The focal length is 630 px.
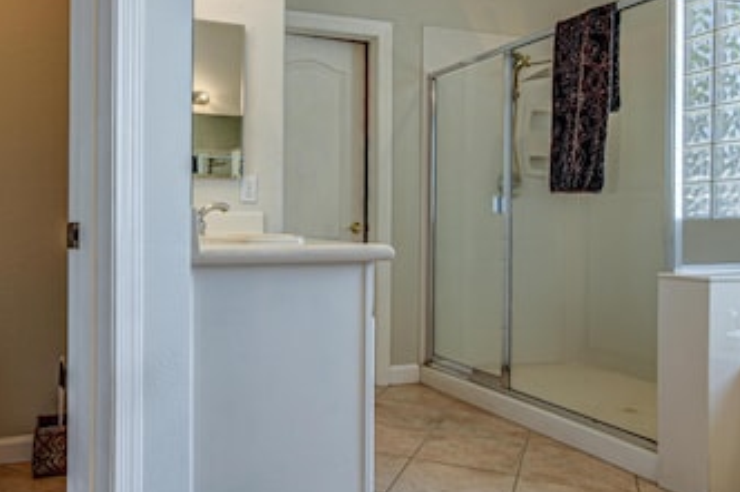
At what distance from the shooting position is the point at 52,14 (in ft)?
7.38

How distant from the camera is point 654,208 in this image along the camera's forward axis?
326 centimetres

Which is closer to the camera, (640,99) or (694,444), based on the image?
(694,444)

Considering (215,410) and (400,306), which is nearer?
(215,410)

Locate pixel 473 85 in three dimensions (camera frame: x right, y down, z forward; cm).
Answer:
(54, -89, 357)

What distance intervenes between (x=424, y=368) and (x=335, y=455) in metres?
2.05

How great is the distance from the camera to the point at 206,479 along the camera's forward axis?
4.92 ft

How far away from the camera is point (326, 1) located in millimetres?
3308

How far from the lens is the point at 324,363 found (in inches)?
64.5

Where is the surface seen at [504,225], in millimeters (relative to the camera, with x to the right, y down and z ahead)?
(700, -113, 3546)

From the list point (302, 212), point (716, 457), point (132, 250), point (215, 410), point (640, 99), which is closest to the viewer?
point (132, 250)

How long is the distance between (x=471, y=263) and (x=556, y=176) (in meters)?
0.76

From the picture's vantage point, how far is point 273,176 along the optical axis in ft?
8.43

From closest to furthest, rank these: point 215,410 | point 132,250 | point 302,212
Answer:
point 132,250, point 215,410, point 302,212

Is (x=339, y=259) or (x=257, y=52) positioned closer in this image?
(x=339, y=259)

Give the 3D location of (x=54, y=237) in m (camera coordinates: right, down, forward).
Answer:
(-1.24, -0.04, 2.31)

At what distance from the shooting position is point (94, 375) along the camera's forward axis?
1204 millimetres

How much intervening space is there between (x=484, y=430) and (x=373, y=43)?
81.8 inches

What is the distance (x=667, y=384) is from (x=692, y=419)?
143 mm

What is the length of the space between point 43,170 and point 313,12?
166 cm

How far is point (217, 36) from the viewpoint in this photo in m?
2.42

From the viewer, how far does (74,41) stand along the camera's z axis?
47.5 inches

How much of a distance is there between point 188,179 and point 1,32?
1.38m
